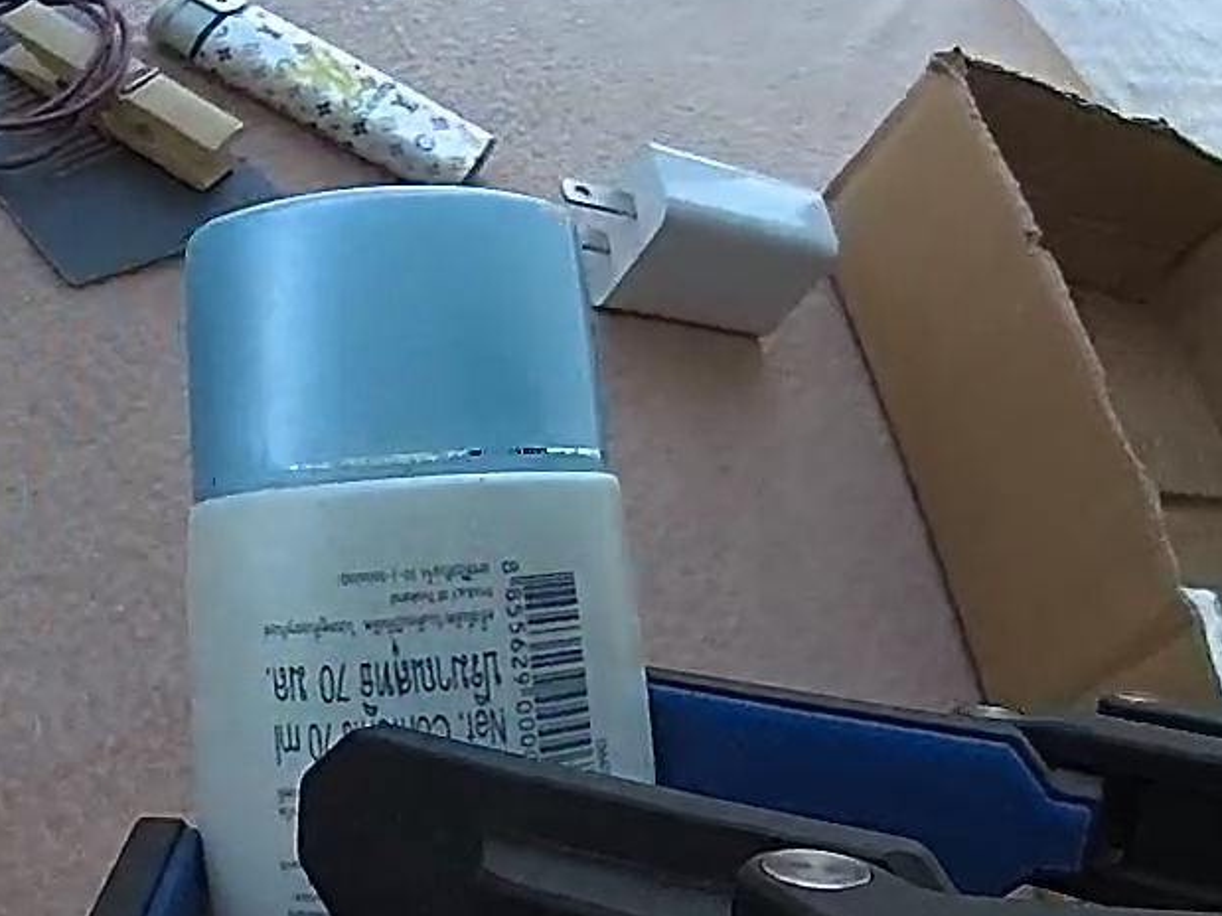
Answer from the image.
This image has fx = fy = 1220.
Direction check: does moving the white charger to the white bottle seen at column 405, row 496 mean going left or right in the image? Left
does moving the cardboard box seen at column 1106, row 443 to the light blue cap seen at column 372, row 336 mean bringing it closer to the camera or farther from the camera? Closer
With an aperture of 6 cm, is the gripper wide enough for the light blue cap seen at column 372, row 336? Write 1 for yes and 0 for no. 1
The white bottle is fixed in place. Closer to the camera or farther from it: which way does the white charger have to go to reach it? Closer
